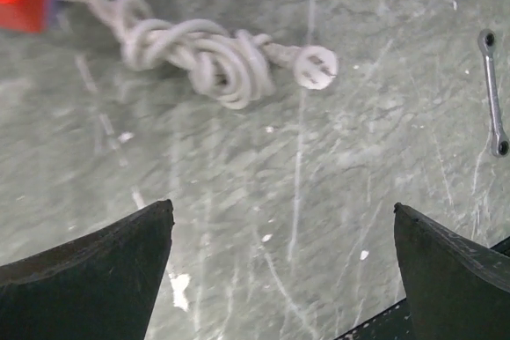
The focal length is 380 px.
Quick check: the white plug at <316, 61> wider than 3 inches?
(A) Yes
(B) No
(B)
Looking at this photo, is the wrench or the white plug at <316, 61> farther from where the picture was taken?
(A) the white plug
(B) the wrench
(B)
